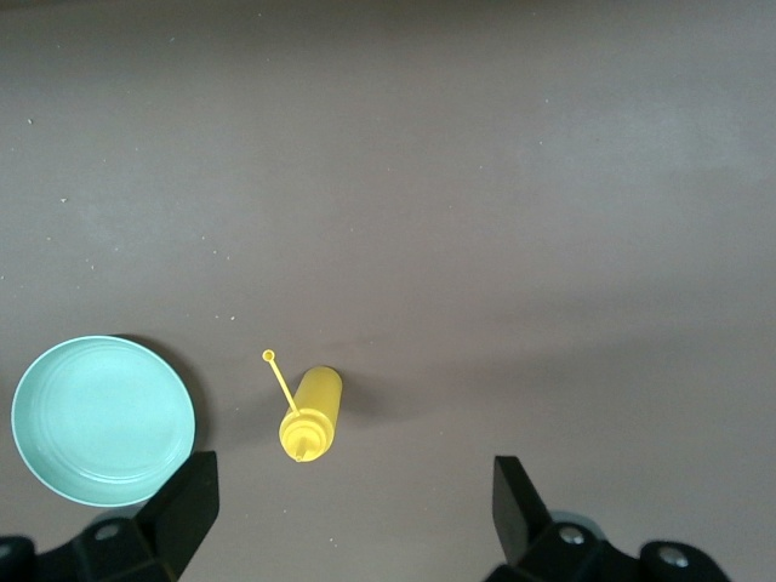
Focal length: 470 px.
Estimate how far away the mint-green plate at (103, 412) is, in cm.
53.0
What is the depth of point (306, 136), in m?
0.51
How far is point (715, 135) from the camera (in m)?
0.53
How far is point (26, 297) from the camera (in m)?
0.52
